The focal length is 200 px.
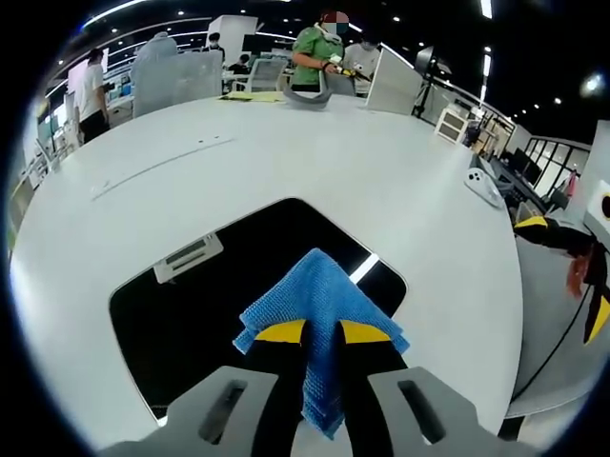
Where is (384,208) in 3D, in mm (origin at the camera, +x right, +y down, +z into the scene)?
(88, -32, 252)

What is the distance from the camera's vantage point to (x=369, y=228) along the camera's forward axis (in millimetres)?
217

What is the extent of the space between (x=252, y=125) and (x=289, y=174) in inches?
9.45

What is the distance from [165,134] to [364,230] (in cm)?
47.4

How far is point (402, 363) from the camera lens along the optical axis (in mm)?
65

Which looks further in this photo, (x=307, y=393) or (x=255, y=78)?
(x=255, y=78)

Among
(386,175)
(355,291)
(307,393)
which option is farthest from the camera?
(386,175)

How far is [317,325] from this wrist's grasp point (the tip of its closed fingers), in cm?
1.4

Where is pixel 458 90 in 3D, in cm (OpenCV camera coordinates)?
(510.3, -510.6, 449.5)

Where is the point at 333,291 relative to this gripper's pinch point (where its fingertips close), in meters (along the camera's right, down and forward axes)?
(0.013, -0.012, 0.003)

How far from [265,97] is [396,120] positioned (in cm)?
63.8

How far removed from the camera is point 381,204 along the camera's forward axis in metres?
0.256

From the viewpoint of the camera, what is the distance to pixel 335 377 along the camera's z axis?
3.66 inches

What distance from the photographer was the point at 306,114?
53.0 cm

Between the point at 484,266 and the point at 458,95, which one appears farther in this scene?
the point at 458,95

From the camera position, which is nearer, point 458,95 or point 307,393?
point 307,393

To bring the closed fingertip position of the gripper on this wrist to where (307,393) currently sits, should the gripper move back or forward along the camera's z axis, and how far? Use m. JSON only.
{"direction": "back", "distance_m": 0.038}

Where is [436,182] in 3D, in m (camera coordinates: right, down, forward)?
(0.251, -0.107, 0.364)

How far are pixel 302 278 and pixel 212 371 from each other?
0.088 meters

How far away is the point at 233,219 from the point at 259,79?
8.449 feet

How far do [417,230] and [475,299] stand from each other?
115mm

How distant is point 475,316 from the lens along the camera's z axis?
0.155 meters

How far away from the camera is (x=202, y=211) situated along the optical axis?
188 millimetres

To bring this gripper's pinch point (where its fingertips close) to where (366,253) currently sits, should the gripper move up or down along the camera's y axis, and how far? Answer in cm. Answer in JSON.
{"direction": "up", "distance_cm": 3.1}

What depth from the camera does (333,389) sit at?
8.8cm

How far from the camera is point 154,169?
228 millimetres

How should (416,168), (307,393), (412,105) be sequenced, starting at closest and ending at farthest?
(307,393) → (416,168) → (412,105)
